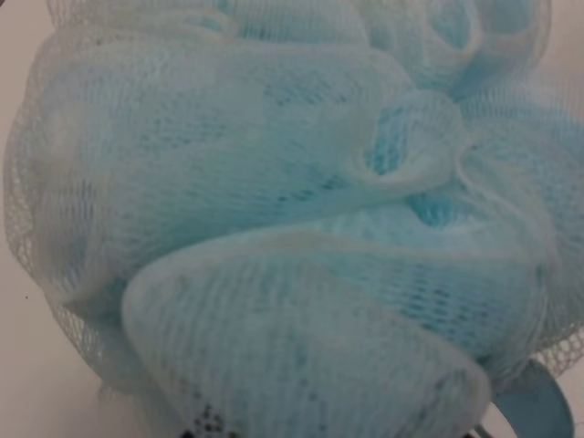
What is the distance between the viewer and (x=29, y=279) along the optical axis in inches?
15.72

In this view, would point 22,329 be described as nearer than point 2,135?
Yes

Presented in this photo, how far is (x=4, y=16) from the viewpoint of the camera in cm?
48.4

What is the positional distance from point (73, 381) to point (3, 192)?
15.7 centimetres

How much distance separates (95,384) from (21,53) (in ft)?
0.929

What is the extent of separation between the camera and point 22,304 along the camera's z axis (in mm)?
392

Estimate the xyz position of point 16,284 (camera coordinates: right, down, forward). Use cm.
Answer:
(-19.7, 4.5, 39.8)

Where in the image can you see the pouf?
[275,210]

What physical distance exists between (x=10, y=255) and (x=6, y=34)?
0.200m

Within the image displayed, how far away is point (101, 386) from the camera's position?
1.196ft

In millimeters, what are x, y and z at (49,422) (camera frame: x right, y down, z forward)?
(-158, 130, 362)

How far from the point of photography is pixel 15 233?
0.409 metres

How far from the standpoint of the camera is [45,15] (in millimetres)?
476

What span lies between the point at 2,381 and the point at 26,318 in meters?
0.043

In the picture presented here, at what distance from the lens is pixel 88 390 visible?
0.365m

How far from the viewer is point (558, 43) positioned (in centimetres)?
38.9
